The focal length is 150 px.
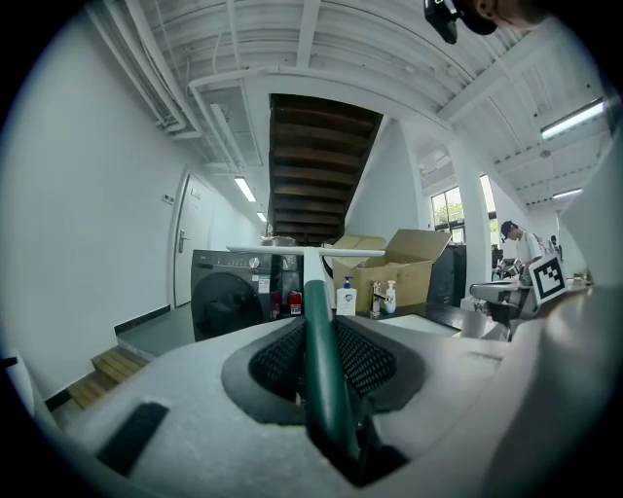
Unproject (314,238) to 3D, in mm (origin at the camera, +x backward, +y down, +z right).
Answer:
(-2783, -162, -17)

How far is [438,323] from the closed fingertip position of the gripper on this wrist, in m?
0.758

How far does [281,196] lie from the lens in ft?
7.275

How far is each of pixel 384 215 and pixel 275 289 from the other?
4.613ft

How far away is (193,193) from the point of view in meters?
1.854

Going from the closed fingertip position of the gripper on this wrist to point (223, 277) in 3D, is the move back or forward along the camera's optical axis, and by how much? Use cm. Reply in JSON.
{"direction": "forward", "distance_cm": 68.8}

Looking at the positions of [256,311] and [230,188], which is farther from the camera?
[230,188]

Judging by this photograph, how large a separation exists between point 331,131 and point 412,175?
1.070 m

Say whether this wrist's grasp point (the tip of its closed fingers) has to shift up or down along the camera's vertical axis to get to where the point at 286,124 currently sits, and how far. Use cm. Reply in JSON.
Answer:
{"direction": "up", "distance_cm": 149.4}

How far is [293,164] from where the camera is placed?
1818 millimetres

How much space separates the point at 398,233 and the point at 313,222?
1.522 metres

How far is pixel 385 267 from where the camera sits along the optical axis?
748 millimetres

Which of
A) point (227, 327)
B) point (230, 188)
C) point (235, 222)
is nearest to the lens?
point (227, 327)

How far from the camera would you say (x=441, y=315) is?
58.9 cm

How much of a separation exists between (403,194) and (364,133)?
37.73 inches

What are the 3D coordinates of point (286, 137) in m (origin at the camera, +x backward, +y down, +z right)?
(-1.480, -1.297, -0.344)

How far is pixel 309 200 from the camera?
2315 mm

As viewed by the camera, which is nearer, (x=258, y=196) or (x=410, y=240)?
(x=410, y=240)

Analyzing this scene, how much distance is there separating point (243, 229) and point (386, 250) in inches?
164.81

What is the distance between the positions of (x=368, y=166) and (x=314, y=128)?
94.7 centimetres

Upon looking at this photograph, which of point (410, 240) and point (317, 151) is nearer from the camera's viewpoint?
point (410, 240)

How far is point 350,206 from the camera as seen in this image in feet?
8.458

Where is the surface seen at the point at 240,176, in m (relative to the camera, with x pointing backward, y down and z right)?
(-2.401, -1.318, -1.390)

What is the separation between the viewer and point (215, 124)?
3.909 ft

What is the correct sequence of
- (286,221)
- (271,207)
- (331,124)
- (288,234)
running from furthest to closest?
(288,234), (286,221), (271,207), (331,124)

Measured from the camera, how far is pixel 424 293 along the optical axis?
0.806 meters

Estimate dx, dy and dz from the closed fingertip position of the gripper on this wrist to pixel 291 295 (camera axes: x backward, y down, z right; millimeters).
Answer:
(-1486, 489, -281)
